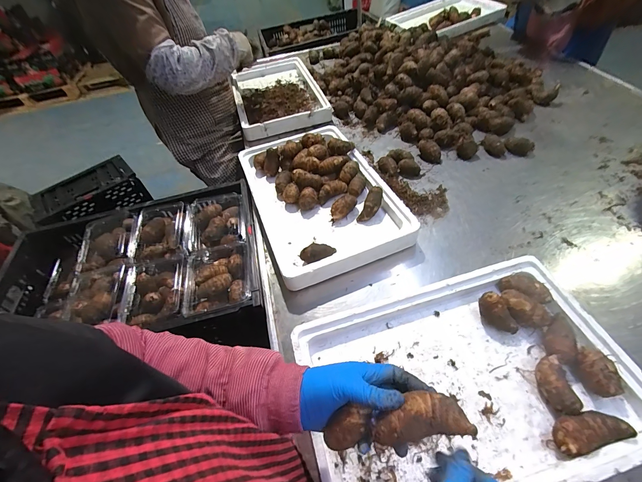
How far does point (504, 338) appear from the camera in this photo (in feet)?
1.611

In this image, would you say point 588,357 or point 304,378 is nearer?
point 304,378

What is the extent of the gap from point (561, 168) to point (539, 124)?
8.72 inches

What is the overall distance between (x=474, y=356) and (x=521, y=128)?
2.469 ft

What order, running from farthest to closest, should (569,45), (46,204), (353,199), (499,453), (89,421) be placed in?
(46,204) > (569,45) > (353,199) > (499,453) > (89,421)

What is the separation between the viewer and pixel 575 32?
110.6 cm

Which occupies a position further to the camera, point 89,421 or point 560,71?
point 560,71

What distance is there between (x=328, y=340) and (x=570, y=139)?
89.0cm

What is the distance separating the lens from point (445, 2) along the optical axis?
1.546 metres

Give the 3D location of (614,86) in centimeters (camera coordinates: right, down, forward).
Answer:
(95.4, -50.1, 95.7)

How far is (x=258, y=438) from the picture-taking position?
0.268 meters

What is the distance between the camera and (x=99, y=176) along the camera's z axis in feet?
4.660

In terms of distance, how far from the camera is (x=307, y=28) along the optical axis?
5.606 ft

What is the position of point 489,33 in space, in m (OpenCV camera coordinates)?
(0.781, -0.958, 1.360)

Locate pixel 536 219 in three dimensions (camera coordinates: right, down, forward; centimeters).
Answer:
(48.2, -4.8, 66.0)

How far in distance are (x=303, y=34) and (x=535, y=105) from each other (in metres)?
1.319

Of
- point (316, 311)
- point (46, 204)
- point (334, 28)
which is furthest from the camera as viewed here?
point (334, 28)

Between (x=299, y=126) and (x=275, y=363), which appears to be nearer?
(x=275, y=363)

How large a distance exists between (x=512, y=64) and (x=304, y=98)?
711mm

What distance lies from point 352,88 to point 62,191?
141.0cm

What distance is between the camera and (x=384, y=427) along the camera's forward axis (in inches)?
10.98

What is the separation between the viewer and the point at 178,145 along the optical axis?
1.023 meters

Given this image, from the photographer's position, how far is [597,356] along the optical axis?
1.387 ft
